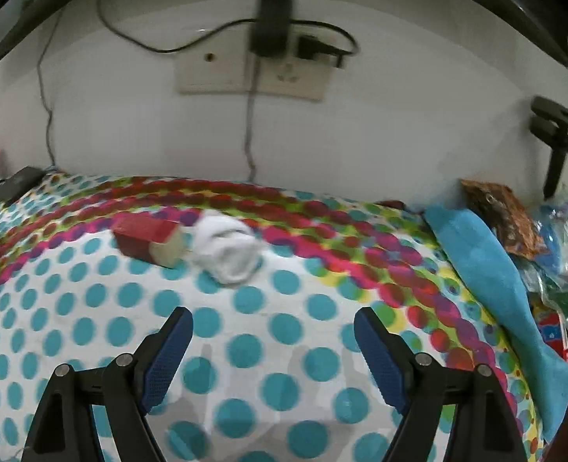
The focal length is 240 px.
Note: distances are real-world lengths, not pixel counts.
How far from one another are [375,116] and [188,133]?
224mm

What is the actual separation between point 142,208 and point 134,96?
15.5cm

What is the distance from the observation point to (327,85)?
0.223 m

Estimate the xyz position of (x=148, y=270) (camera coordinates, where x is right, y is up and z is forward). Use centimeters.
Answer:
(-11.2, -3.2, 17.6)

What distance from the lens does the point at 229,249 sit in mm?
167

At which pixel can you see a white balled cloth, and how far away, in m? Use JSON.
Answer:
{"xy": [227, 250], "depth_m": 0.166}

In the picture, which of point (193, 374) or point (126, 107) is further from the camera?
point (126, 107)

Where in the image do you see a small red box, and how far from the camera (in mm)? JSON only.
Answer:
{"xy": [145, 240], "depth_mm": 165}

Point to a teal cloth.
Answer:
(485, 269)

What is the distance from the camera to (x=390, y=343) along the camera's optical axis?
7.8 centimetres

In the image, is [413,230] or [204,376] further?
[413,230]

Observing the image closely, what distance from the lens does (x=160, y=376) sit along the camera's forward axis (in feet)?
0.218

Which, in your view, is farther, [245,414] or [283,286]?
[283,286]

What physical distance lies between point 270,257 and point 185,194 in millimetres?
141

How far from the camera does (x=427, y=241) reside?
25.3cm

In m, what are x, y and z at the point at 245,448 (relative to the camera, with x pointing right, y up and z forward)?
(-0.019, -0.116, 0.088)

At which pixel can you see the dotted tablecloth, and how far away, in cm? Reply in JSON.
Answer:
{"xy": [274, 332], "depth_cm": 15.1}

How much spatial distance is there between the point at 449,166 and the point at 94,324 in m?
0.419

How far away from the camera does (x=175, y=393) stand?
108 millimetres

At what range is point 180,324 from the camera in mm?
92

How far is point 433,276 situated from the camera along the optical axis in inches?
8.21
